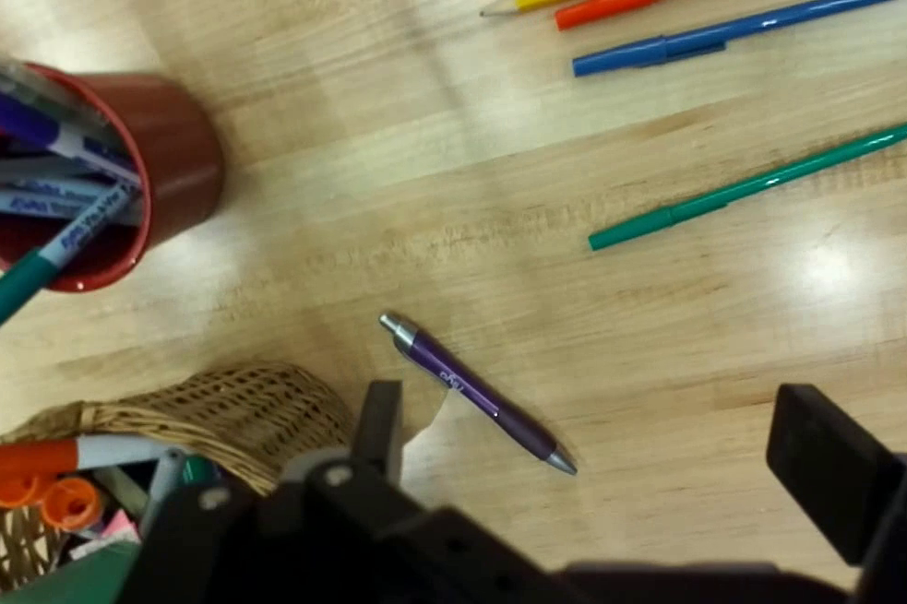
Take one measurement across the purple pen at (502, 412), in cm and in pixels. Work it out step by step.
Real span ≈ 13.7 cm
Endpoints: (380, 315), (577, 472)
Span in pixels = √((577 - 380)² + (472 - 315)²) = 252 px
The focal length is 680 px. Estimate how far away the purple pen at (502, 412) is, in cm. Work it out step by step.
Distance = focal length × real span / span in pixels = 680 × 13.7 / 252 = 37.0 cm
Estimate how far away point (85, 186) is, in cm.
30.6
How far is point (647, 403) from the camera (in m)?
0.361
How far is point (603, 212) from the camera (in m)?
0.327
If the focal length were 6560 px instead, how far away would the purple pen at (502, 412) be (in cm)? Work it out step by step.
Distance = focal length × real span / span in pixels = 6560 × 13.7 / 252 = 356.6 cm
